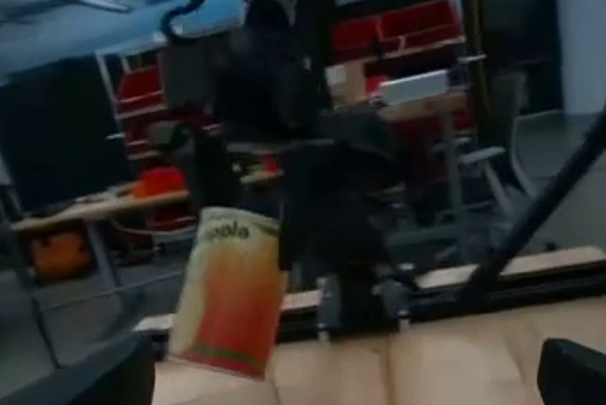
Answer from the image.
Determine the physical width of the can at (234, 281). No need to be exact. Use a full sentence.
For the can at (234, 281), the width is 62 mm.

Estimate the camera's range to the can at (234, 281). No need to be exact. Use a full sentence.
The camera's distance to the can at (234, 281) comes out to 345 mm.

The length of the can at (234, 281) is what? No need to be exact. Use a full sentence.
In the real world, the longest dimension of the can at (234, 281) is about 99 mm.

